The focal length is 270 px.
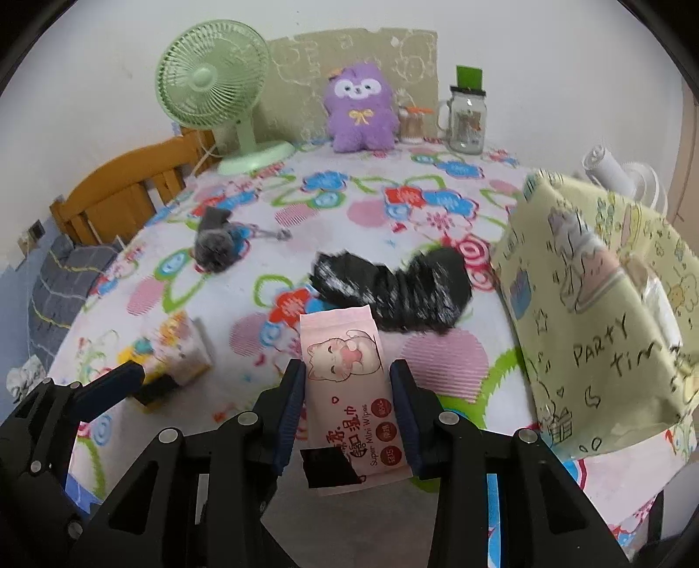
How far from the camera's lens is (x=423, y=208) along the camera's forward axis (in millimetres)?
286

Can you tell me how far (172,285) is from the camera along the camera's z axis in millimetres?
238

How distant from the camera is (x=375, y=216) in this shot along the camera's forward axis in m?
0.28

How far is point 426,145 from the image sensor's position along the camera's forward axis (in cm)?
47.9

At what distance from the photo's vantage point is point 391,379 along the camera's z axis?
114 millimetres

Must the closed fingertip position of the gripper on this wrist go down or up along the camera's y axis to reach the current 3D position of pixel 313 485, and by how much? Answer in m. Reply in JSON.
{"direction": "down", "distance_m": 0.038}

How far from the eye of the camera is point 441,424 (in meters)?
0.07

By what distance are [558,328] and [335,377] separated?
0.11 m

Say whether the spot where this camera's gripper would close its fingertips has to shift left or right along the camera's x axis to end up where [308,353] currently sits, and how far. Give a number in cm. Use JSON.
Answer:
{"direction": "left", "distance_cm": 2.0}

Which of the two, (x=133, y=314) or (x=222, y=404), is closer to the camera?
(x=222, y=404)

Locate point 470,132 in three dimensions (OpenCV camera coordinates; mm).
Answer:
(235, -319, 403)

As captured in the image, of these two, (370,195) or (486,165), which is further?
(486,165)

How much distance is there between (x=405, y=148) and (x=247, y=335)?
1.534 ft

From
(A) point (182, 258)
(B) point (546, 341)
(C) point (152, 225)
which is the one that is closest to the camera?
(B) point (546, 341)

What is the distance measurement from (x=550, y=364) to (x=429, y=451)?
0.09 m

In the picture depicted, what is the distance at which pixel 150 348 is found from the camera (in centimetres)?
15.3

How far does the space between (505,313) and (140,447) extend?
0.927 ft

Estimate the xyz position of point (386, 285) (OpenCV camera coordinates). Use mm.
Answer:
(24, -8, 166)

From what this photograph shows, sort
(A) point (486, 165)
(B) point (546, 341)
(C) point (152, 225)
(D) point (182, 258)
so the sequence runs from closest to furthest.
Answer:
1. (B) point (546, 341)
2. (D) point (182, 258)
3. (C) point (152, 225)
4. (A) point (486, 165)

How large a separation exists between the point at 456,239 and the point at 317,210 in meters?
0.16

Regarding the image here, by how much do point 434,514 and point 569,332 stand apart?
0.11m

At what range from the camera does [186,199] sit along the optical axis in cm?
40.5

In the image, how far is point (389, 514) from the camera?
0.10 m

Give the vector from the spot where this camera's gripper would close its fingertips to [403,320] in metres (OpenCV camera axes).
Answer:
(0.033, -0.024, 0.033)

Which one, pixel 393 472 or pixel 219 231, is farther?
pixel 219 231

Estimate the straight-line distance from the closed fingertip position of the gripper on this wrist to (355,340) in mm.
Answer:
17

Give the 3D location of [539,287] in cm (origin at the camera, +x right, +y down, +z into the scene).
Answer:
(10.9, -0.7, 12.5)
